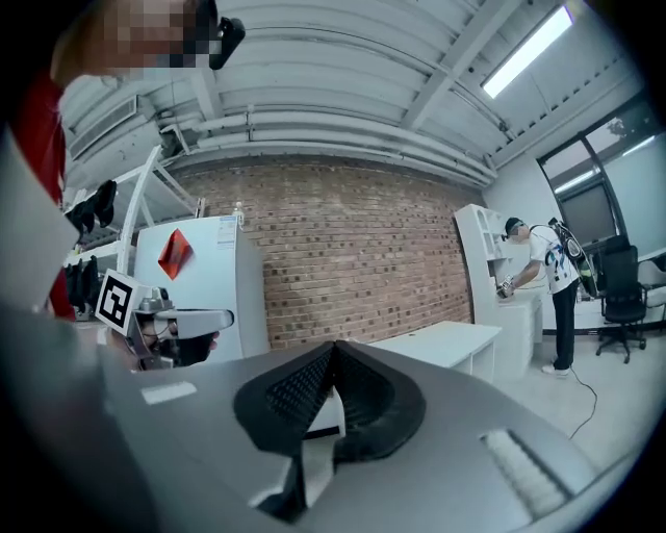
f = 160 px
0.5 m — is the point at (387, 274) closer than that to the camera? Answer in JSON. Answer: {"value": false}
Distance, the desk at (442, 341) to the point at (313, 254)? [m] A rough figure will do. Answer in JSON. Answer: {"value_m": 1.1}
